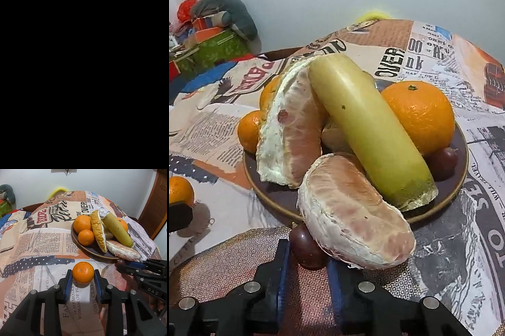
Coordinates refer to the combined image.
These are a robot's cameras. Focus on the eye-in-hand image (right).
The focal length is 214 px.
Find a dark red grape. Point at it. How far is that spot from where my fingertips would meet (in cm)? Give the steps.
Where the fingertips would meet: pixel (307, 254), depth ~ 12.9 cm
Dark red grape: pixel (309, 248), depth ~ 11.2 cm
Ahead = object depth - fingertip depth = 11.2 - 12.9 = -1.7 cm
Right of the fingertips ~ 0.1 cm
Down from the fingertips ~ -0.8 cm
Straight-line distance = sqrt(ahead**2 + right**2 + down**2) = sqrt((-1.7)**2 + 0.1**2 + (-0.8)**2) = 1.9 cm
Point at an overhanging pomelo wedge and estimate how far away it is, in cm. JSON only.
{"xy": [353, 215], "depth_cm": 9.3}
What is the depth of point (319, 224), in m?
0.097
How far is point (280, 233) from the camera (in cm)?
14.3
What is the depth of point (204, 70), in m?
1.189
